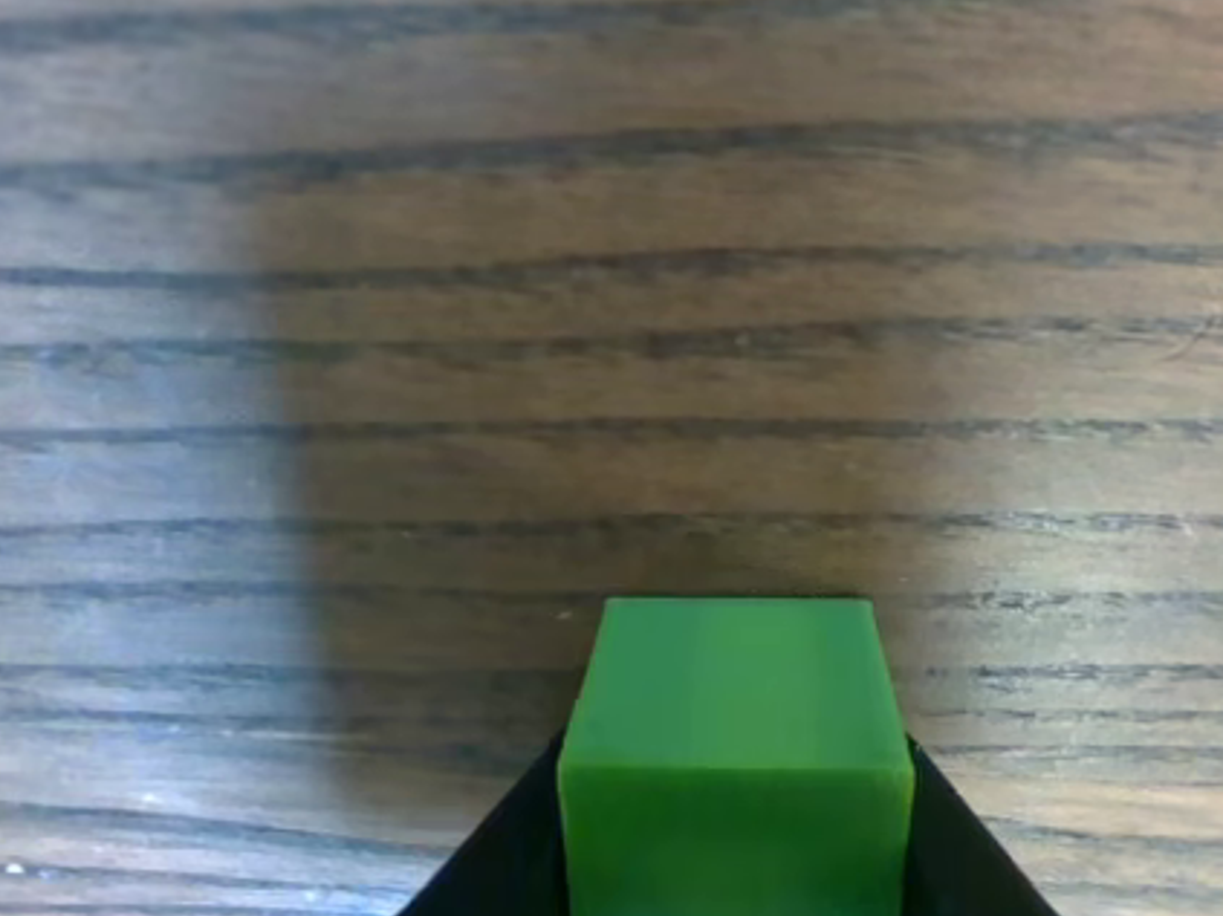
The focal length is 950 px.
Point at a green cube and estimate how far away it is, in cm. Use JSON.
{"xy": [738, 770], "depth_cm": 6.9}
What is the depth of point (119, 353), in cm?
8.6
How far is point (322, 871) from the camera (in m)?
0.105
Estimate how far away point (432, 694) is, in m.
0.098
